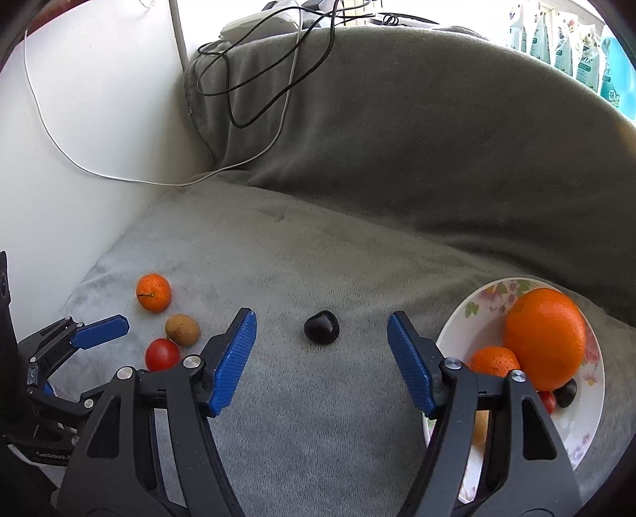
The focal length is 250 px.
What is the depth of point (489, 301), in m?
0.15
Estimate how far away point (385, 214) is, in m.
0.27
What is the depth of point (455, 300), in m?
0.18
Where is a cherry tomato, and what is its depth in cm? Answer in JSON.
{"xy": [162, 352], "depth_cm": 14.9}
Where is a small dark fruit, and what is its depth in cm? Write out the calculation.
Location: (321, 327)
Edge pixels: (307, 338), (337, 320)
Span in pixels = sqrt((337 - 307)^2 + (338 - 320)^2) = 35 px
True span ≈ 2.5 cm
Depth = focal length * true span / span in pixels = 250 * 2.5 / 35 = 17.9 cm
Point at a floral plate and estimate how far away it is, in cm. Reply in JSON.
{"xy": [476, 325], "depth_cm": 14.1}
